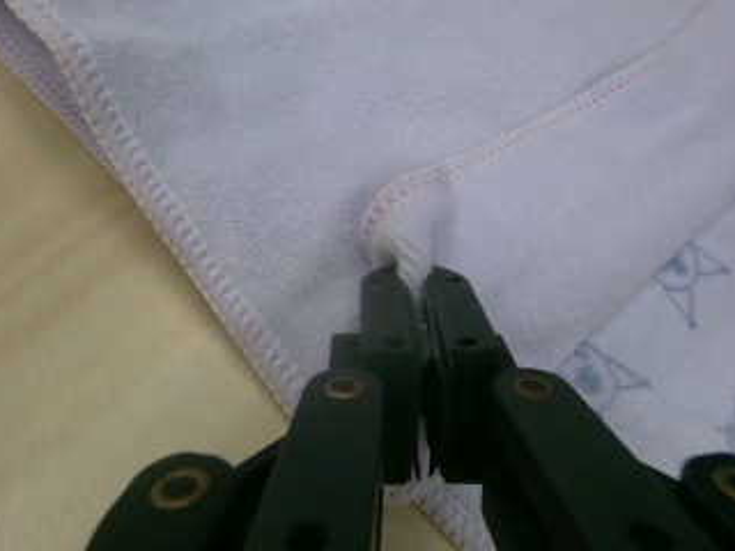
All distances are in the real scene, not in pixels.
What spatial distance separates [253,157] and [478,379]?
7.5 cm

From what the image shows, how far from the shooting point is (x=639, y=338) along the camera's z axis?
0.437 ft

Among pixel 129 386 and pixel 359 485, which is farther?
pixel 129 386

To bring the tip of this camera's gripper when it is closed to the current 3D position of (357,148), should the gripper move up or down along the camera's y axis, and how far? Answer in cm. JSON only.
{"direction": "up", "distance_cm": 4.2}

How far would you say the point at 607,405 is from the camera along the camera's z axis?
0.12 m

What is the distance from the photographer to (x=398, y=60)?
0.16m

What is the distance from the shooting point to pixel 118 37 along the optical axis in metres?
0.11

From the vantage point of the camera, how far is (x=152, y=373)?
4.02 inches

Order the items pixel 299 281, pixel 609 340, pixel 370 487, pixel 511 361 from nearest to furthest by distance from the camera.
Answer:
pixel 370 487 → pixel 511 361 → pixel 299 281 → pixel 609 340

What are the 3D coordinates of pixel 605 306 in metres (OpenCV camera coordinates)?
(0.063, 0.008, 0.133)

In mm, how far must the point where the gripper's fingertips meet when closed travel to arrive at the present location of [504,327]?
24

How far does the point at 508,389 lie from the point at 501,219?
0.08 metres

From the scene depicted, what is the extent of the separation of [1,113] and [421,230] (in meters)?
0.10

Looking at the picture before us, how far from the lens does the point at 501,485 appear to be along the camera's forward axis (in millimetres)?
71

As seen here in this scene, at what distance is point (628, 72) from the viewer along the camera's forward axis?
0.617 feet

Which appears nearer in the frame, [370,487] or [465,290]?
[370,487]

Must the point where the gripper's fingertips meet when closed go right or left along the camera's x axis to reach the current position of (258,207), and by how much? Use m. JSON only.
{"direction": "left", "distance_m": 0.033}

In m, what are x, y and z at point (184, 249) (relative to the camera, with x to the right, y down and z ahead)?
(-0.035, -0.005, 0.095)

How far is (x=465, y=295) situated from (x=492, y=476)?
0.03 m

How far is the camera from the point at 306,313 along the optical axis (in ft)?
0.33

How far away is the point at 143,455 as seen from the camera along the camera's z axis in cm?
9.6

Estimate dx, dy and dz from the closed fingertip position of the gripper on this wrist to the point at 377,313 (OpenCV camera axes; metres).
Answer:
(-0.007, -0.001, -0.026)

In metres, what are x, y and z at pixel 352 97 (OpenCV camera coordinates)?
(-0.004, -0.051, 0.142)

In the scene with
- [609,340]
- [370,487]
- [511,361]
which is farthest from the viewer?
[609,340]

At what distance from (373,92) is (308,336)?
83mm

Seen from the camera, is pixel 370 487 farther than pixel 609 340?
No
